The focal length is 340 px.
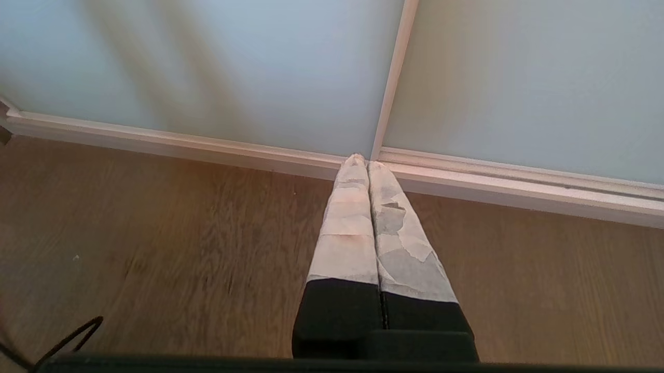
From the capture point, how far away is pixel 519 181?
2.309 ft

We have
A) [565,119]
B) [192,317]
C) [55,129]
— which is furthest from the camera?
[55,129]

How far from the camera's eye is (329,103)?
57.7cm

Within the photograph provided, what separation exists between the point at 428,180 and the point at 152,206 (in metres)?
0.625

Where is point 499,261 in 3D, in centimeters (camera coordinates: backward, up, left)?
(-72.4, -16.1, -36.0)

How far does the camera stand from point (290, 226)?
2.446 feet

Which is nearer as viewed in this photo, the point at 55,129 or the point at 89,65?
the point at 89,65

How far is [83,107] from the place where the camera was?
70.8cm

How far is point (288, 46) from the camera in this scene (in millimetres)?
481

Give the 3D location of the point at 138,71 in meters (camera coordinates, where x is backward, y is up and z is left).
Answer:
(-0.581, 0.203, 0.341)

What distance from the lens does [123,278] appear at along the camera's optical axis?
0.688m

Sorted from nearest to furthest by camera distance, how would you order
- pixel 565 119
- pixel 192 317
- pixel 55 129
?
1. pixel 565 119
2. pixel 192 317
3. pixel 55 129

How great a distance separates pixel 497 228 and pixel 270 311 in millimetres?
530

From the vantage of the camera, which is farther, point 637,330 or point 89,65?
point 637,330

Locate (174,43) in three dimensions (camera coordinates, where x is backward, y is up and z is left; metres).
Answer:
(-0.510, 0.222, 0.245)

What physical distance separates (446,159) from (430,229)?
17.0 cm

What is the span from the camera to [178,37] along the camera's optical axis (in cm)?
49.8

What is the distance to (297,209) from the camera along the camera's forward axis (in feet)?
2.508

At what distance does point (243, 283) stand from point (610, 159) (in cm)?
73.7

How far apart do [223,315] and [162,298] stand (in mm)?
131

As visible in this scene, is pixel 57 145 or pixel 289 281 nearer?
pixel 289 281

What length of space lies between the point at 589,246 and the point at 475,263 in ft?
0.888

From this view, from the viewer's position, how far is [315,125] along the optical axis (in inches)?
25.19
